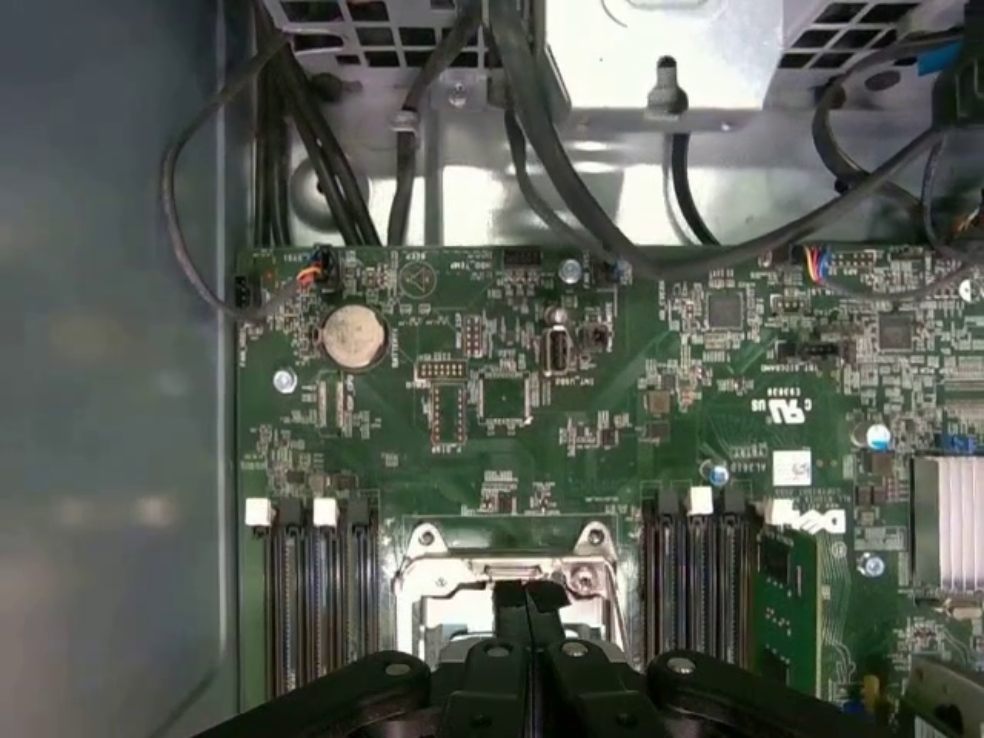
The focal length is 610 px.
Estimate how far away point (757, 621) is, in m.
0.192
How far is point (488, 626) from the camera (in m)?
0.194
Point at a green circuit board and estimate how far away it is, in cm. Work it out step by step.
Location: (500, 395)
Edge pixels: (238, 475), (910, 483)
Size in pixels = √((910 − 238)² + (483 − 475)²) = 672 px
Physical size ≈ 22.5 cm
Distance = focal length × physical size ÷ size in pixels = 610 × 22.5 ÷ 672 = 20.4 cm
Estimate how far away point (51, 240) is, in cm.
11.8
